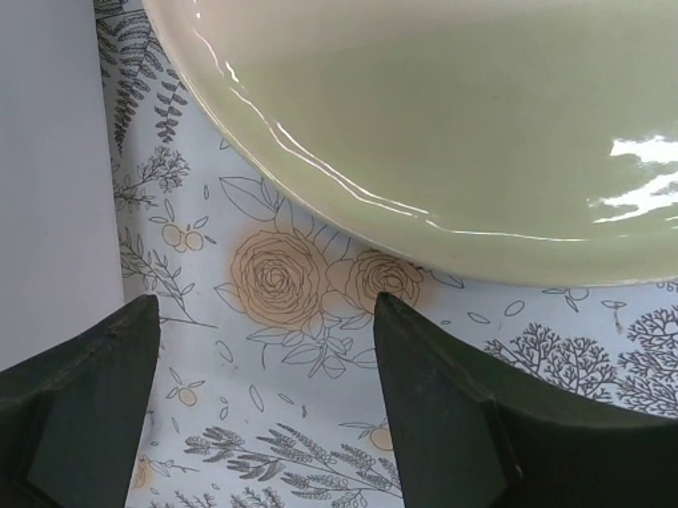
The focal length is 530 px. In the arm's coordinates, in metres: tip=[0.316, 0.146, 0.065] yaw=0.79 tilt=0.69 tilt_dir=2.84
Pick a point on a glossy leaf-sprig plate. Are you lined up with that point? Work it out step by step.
Glossy leaf-sprig plate: at (466, 87)
Going straight down, the gripper lands at: (317, 256)
Gap right in the image ≈ 0.048 m
Gap up in the image ≈ 0.060 m
Image right, in the arm's axes = (cos(yaw), sin(yaw)) = (cos(0.79), sin(0.79)) = (0.704, 0.710)
Image up, in the arm's axes = (-sin(yaw), cos(yaw)) = (-0.710, 0.704)
Move = gap right × image right + gap up × image up = 0.048 × (0.704, 0.710) + 0.060 × (-0.710, 0.704) = (-0.009, 0.076) m
New position = tip + move = (0.316, 0.146) + (-0.009, 0.076) = (0.307, 0.222) m
Distance to move = √((-0.009)² + 0.076²) = 0.077 m
Lined up (within 0.02 m)? 0.077 ≥ 0.02, so no
